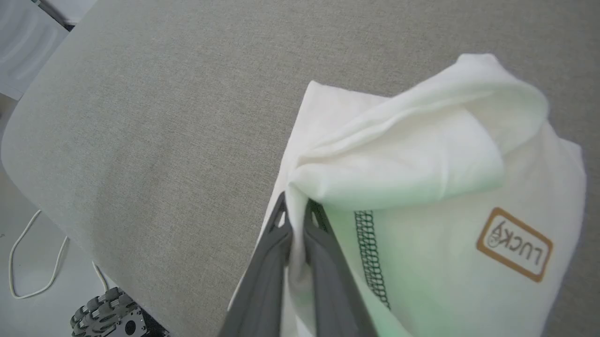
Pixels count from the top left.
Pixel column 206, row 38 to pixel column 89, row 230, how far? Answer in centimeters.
25

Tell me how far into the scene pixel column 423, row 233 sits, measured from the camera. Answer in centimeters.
14

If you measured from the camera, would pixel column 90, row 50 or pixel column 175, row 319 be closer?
pixel column 175, row 319

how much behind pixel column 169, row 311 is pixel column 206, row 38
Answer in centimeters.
10

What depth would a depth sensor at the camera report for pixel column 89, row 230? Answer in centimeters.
23

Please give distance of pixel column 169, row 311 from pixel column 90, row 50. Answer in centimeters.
42

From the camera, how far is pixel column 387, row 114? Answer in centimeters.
12

